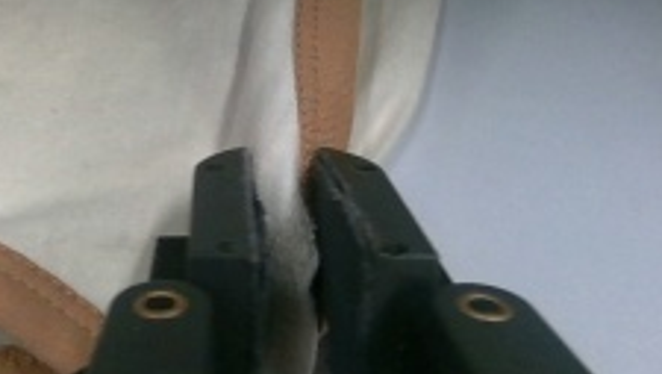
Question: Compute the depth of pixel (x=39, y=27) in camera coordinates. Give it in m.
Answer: Approx. 0.111 m.

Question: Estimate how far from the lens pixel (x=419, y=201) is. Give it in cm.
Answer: Approx. 12.8 cm.

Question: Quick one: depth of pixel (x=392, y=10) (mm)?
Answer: Approx. 143 mm.

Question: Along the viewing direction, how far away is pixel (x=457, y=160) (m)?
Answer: Approx. 0.134 m.

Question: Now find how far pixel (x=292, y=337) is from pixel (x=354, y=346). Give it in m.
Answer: Approx. 0.016 m.

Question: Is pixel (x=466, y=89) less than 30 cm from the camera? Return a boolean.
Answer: True

